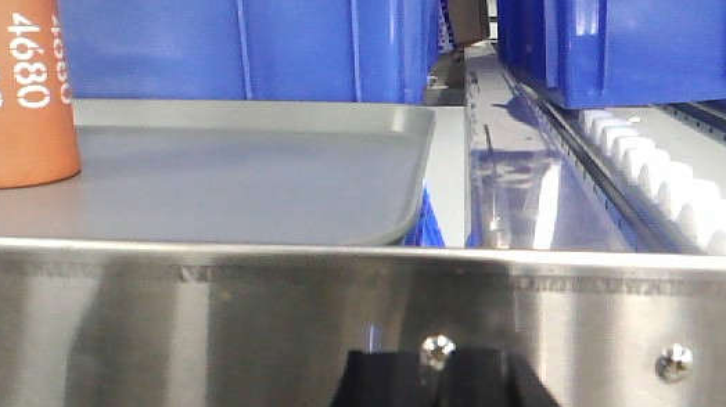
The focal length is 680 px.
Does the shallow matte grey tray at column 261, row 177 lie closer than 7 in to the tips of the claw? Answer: nope
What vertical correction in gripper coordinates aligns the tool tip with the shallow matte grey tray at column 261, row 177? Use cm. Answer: down by 3 cm
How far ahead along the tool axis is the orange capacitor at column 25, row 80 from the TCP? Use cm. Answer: 17 cm
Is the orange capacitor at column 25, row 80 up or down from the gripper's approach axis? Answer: up
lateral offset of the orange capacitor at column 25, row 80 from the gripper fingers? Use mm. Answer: left by 154 mm
